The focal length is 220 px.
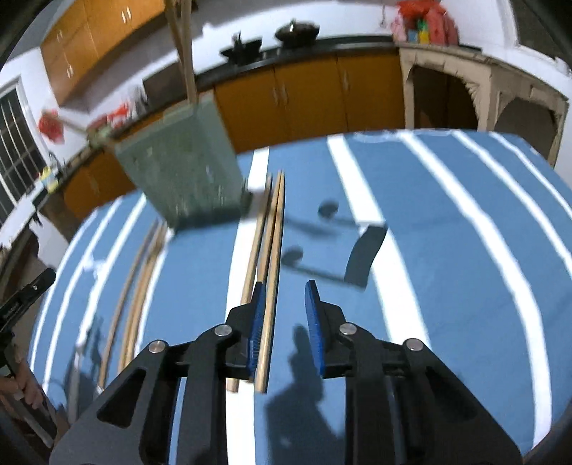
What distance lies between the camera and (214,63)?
136.9 cm

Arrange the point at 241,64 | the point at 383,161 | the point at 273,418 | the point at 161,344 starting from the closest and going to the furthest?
1. the point at 161,344
2. the point at 273,418
3. the point at 383,161
4. the point at 241,64

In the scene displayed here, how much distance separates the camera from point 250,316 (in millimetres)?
89

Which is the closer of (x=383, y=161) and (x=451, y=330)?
(x=451, y=330)

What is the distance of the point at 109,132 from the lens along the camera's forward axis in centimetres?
147.2

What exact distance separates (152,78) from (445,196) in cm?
223.3

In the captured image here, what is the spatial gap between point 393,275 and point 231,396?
0.535 feet

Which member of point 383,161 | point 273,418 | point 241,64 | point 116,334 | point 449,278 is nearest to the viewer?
point 273,418

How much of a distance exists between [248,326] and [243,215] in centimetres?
19.5

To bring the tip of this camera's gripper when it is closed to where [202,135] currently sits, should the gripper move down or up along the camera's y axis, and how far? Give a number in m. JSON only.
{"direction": "up", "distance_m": 0.128}

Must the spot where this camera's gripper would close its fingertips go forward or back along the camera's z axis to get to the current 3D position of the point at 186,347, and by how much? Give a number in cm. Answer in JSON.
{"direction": "back", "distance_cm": 5.8}

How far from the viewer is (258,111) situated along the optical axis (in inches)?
48.53

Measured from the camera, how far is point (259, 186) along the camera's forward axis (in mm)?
306

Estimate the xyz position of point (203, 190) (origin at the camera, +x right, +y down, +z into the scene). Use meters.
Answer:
(-0.093, -0.048, 0.234)

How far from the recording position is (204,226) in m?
0.276

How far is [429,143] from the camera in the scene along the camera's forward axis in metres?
0.297

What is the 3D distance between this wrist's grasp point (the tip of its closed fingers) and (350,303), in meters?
0.064

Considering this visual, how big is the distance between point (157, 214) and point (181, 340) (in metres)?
0.245

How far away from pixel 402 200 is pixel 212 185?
21.4 centimetres

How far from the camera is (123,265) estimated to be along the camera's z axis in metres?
0.268

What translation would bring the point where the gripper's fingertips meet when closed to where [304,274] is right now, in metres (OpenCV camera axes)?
(0.015, 0.001, 0.063)

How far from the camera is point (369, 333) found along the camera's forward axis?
7.4cm

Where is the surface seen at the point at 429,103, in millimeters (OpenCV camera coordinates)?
(998, -892, 1093)

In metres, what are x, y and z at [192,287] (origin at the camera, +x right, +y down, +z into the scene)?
(-0.097, 0.058, 0.211)

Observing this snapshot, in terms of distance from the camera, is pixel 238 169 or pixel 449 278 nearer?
pixel 449 278

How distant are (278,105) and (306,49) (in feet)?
1.564

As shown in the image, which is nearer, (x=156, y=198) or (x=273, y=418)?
(x=273, y=418)
